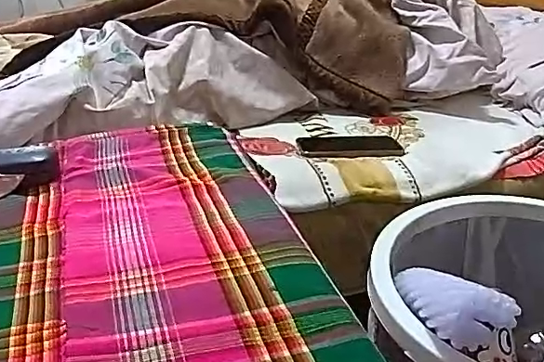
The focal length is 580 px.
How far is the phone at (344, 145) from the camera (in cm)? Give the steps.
Actual span ≈ 16.0 cm
Edges: (297, 145), (401, 145)
Span in the image = 401 - 297 = 104 px
Distance = focal length · actual span / span in the image = 580 · 16.0 / 104 = 89.2 cm
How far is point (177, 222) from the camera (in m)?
0.405
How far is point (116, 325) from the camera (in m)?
0.303
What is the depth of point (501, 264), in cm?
44.3
